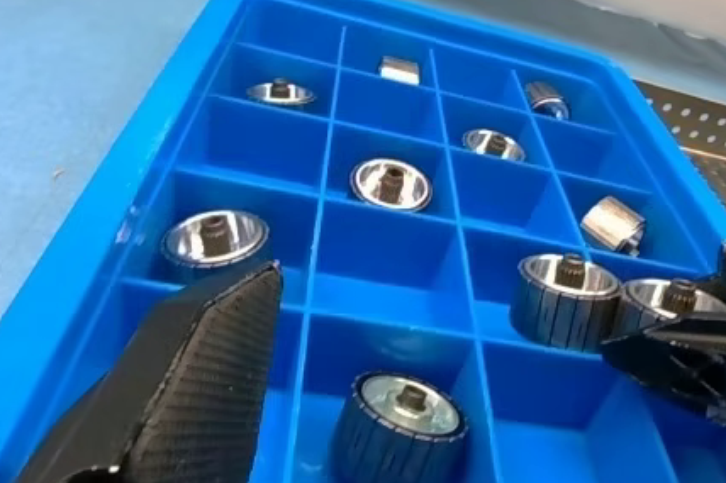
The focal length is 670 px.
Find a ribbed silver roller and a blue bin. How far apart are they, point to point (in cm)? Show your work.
Ribbed silver roller: at (565, 300), depth ≈ 22.4 cm
Blue bin: at (592, 482), depth ≈ 21.0 cm
Gap in the image plane ≈ 5.6 cm
Depth gap = 22.4 − 21.0 = 1.4 cm
Distance = √(gap in the image plane² + depth gap²) = √(5.6² + 1.4²) = 5.8 cm
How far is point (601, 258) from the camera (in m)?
0.258
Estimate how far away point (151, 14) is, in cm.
39.5
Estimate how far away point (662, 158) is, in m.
0.316
